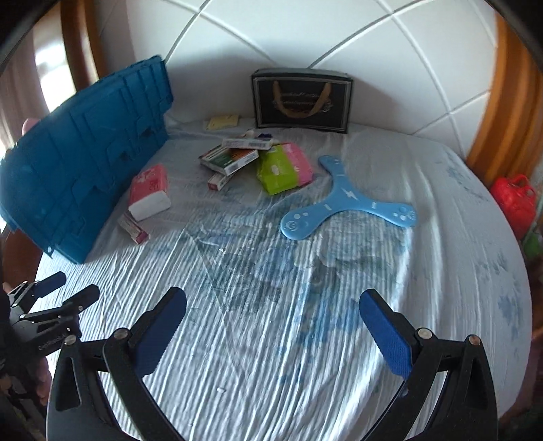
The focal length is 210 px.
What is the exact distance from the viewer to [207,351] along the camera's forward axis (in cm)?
23.5

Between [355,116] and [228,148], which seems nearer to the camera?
[228,148]

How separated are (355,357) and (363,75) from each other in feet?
2.377

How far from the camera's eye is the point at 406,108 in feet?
1.694

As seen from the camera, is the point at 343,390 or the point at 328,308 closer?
the point at 343,390

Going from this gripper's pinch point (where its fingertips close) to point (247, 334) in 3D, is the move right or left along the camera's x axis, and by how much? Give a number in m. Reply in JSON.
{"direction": "left", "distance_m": 0.031}

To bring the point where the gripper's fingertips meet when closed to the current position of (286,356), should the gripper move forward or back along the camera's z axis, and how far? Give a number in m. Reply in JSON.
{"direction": "forward", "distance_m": 0.100}

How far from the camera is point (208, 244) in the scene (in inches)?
13.39

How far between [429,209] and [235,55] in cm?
70.0

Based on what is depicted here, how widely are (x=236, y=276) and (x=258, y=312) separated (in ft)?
0.209

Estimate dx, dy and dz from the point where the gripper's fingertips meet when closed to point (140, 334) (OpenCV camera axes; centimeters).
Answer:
(-5.6, 0.8, -6.2)

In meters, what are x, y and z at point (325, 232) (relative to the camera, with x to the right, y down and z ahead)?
(0.092, 0.005, 0.341)

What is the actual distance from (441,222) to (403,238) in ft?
0.425

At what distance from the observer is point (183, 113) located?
0.667 m

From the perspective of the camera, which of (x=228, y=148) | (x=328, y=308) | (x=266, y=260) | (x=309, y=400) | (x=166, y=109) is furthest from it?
(x=166, y=109)

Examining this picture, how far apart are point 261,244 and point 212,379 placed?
0.717 ft

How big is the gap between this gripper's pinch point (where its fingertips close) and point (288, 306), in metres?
0.159

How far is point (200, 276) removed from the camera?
30.5 centimetres

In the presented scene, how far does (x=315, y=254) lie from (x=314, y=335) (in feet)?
0.408

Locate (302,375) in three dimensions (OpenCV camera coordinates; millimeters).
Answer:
(40, 182, 211)

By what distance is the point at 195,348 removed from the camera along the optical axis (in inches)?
9.36

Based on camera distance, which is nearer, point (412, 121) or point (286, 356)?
point (286, 356)

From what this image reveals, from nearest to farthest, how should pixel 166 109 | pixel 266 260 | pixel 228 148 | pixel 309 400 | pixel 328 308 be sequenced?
pixel 309 400 < pixel 328 308 < pixel 266 260 < pixel 228 148 < pixel 166 109

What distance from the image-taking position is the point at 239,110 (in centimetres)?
64.7

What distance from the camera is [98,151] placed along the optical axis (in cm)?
29.4

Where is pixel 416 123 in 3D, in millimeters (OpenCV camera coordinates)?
(530, -383, 545)

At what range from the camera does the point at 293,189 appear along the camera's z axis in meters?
0.405
